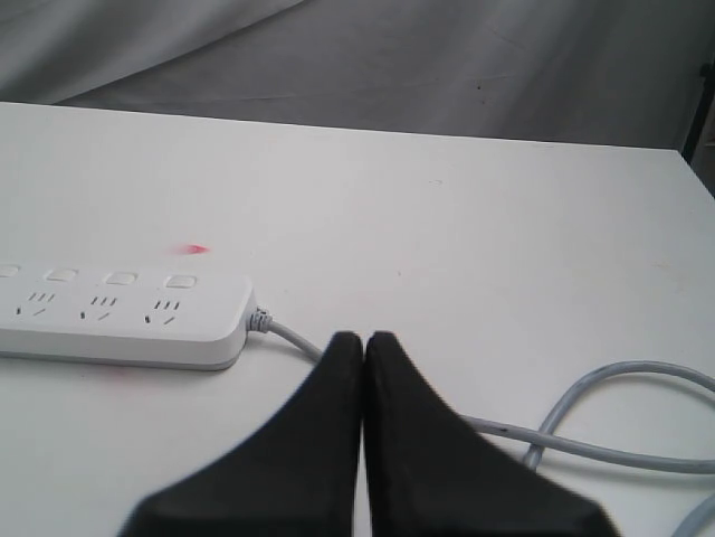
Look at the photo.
Question: Depth of the surface at (636, 81) from the viewer?
A: 113.2 cm B: 60.9 cm
Answer: A: 113.2 cm

Question: Calculate the distance from the surface at (711, 422) to the surface at (209, 392).
A: 50.5 cm B: 30.3 cm
Answer: B: 30.3 cm

Question: How far back from the lens is the surface at (188, 330)?
A: 34.2 cm B: 58.5 cm
Answer: A: 34.2 cm

